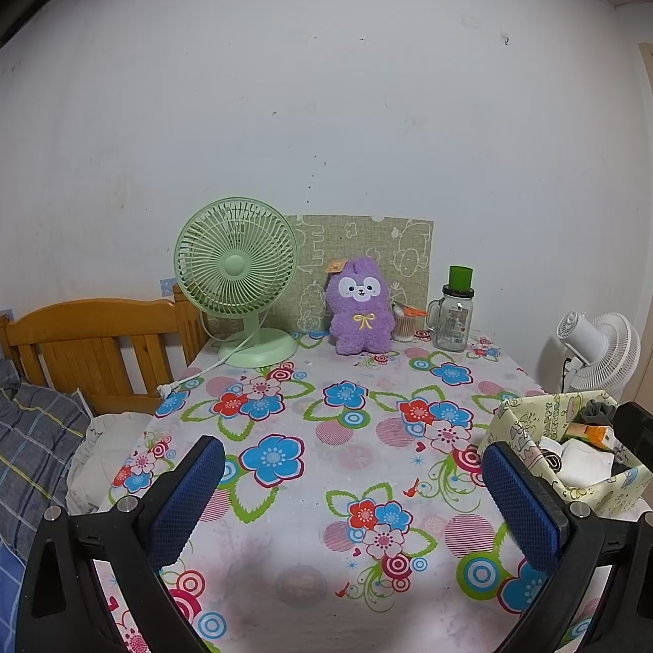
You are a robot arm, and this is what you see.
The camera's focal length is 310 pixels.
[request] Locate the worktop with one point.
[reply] x=328, y=481
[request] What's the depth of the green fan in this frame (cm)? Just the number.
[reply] 47.4
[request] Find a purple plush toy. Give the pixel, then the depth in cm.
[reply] x=361, y=313, 63.8 cm
